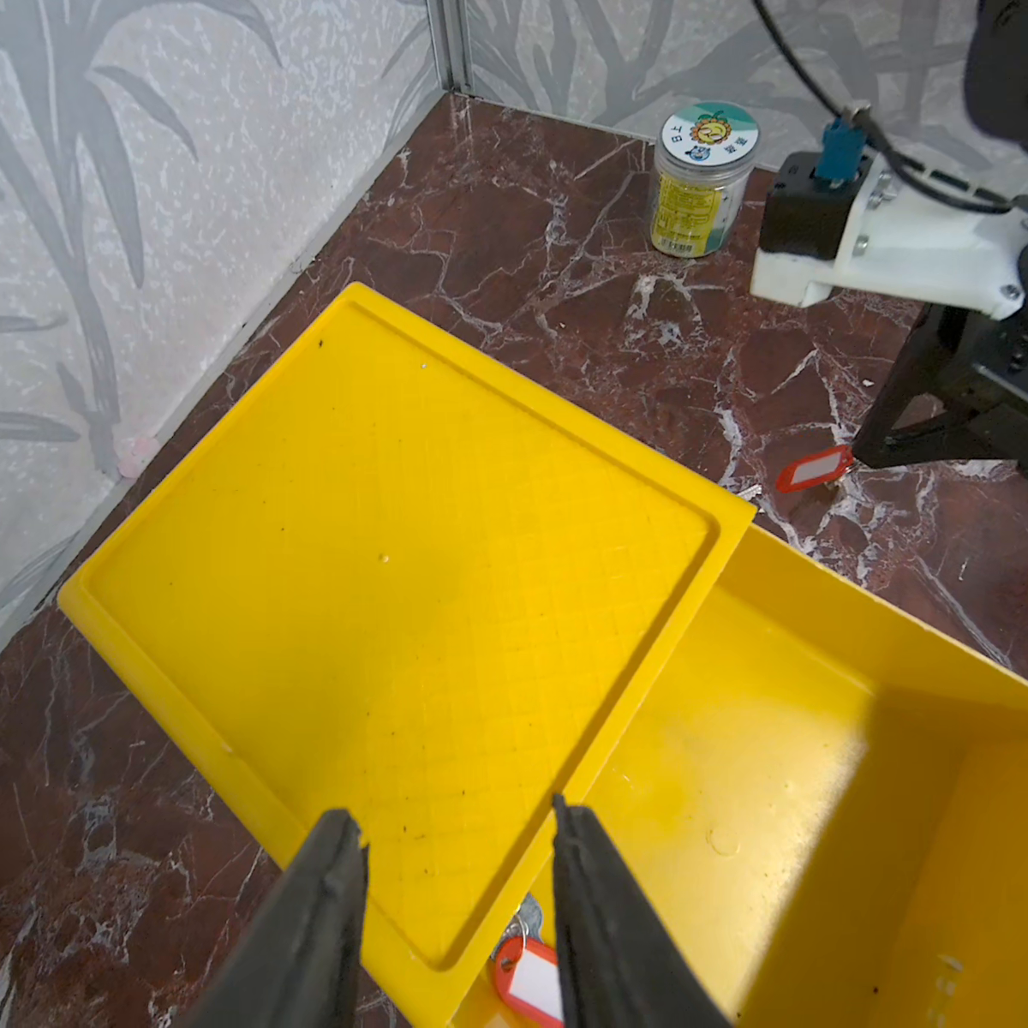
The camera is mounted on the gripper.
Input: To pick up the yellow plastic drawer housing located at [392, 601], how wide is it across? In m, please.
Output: 0.202 m.
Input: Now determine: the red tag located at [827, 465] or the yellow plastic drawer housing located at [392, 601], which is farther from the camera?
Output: The red tag.
